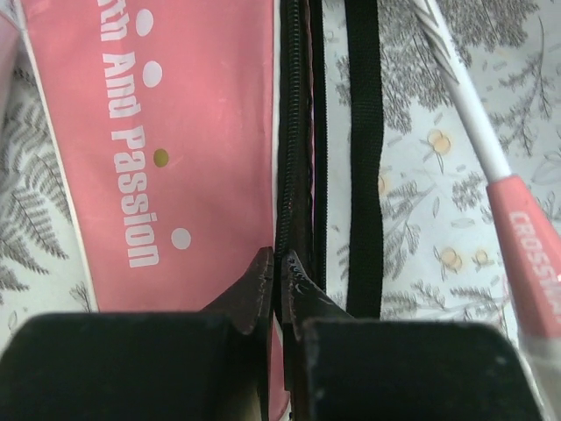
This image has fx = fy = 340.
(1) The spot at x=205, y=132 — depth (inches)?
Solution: 6.3
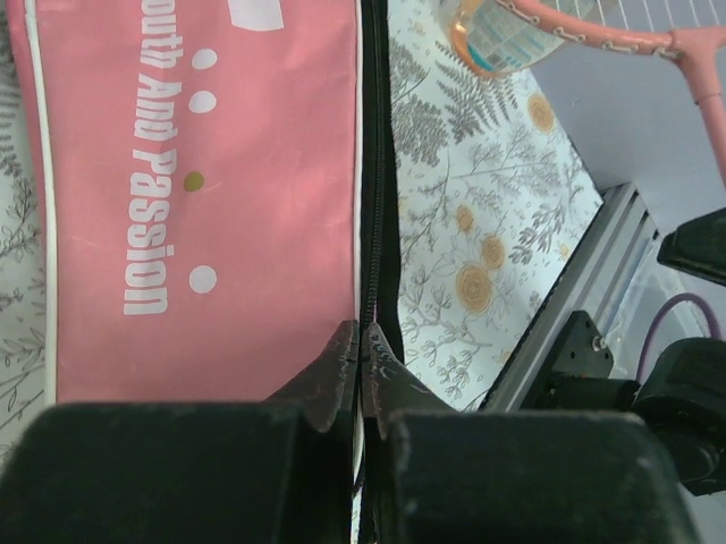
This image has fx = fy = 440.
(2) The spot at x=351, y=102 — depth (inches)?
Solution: 7.5
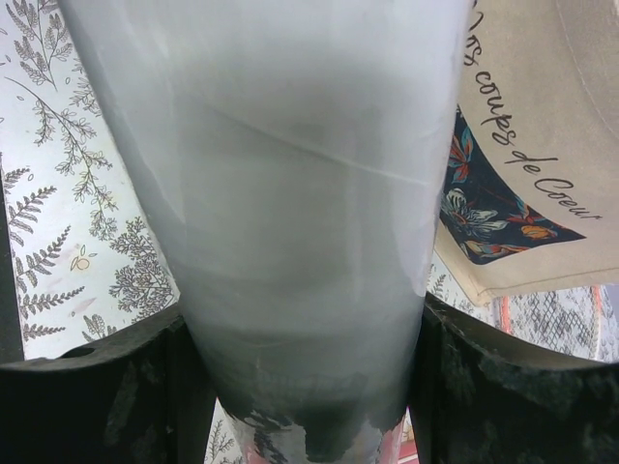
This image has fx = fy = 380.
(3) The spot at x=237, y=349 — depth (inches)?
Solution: 3.2
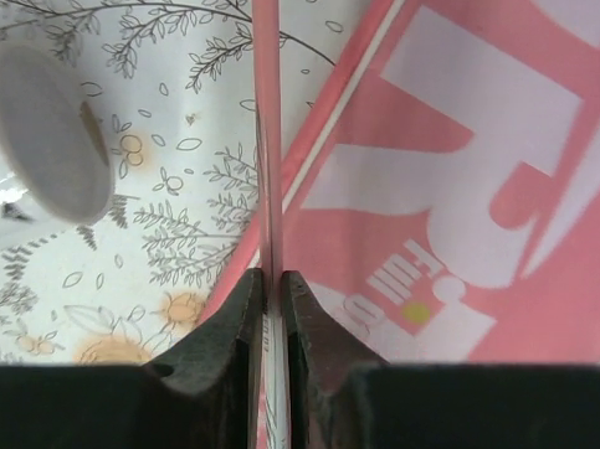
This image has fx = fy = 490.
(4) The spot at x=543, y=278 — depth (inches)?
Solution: 8.2
